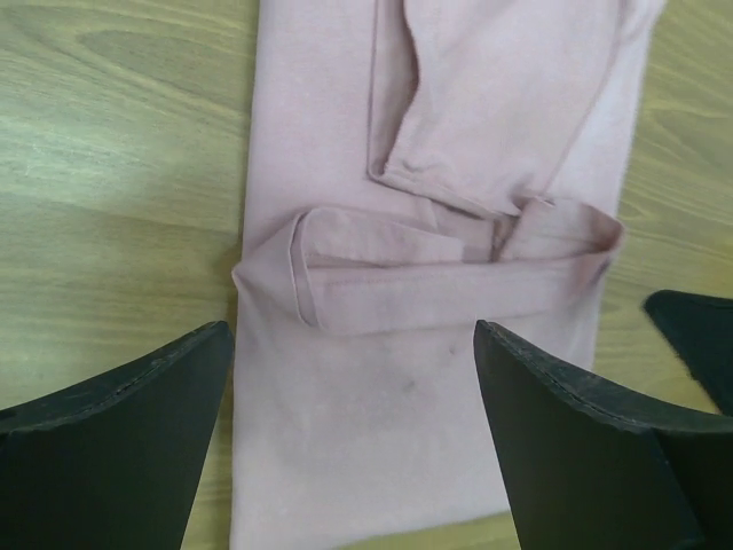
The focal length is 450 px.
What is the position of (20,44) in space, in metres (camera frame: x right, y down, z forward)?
(-0.131, -0.089, 0.166)

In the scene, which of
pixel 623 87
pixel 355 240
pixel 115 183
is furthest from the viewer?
pixel 623 87

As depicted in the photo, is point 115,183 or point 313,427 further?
point 313,427

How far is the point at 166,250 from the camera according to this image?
0.20 m

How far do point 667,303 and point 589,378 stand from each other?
118 mm

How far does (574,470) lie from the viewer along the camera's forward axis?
0.264ft

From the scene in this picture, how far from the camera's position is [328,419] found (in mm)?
243

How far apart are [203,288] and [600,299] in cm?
27.4

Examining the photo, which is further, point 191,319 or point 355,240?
point 355,240

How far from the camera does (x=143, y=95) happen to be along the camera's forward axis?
185 millimetres

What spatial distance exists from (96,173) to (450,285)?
17.7 cm

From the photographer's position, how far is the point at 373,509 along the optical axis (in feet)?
0.85

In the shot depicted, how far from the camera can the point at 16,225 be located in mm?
174

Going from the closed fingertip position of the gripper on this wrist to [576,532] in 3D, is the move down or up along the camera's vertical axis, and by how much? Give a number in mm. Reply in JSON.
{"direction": "down", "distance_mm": 30}

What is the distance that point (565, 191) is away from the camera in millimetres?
290

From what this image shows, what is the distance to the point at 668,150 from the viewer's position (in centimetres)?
33.5

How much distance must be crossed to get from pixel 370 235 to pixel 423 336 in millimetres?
68

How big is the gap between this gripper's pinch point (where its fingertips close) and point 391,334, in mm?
103

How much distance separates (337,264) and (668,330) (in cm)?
15.0

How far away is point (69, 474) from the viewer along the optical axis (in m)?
0.07

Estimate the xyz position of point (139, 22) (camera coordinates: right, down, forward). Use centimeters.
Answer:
(-9.4, -10.6, 18.1)

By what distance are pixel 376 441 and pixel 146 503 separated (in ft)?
0.57

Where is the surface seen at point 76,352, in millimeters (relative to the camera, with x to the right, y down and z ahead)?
(-125, 30, 189)

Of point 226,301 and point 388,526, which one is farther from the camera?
point 388,526

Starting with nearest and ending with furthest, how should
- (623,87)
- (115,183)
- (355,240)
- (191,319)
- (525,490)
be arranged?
(525,490), (115,183), (191,319), (355,240), (623,87)

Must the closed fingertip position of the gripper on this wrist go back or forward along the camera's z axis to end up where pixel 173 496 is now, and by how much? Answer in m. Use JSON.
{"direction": "back", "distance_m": 0.042}

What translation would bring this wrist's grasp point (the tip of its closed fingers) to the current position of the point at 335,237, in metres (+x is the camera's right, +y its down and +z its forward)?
(-0.012, -0.038, 0.077)
